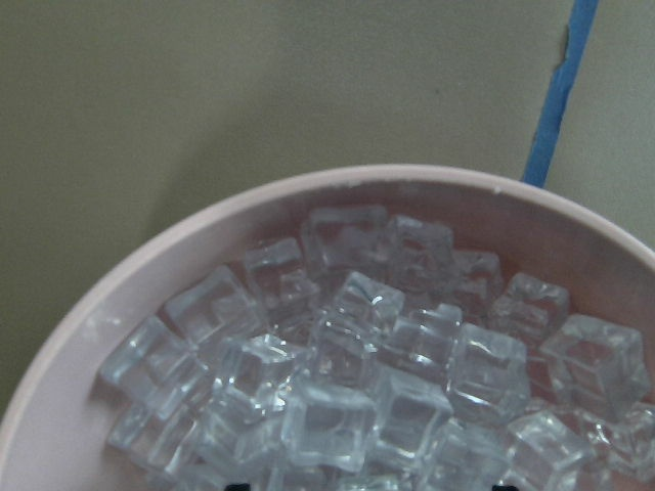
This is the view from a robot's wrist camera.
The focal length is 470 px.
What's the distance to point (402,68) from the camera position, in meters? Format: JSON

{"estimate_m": 0.201}

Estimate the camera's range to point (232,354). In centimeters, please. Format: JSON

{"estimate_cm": 15.8}

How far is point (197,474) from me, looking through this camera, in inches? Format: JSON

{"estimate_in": 6.3}

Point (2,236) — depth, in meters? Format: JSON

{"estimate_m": 0.202}

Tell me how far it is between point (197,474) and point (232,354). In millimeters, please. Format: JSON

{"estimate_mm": 44}

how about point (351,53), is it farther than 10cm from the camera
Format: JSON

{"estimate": true}

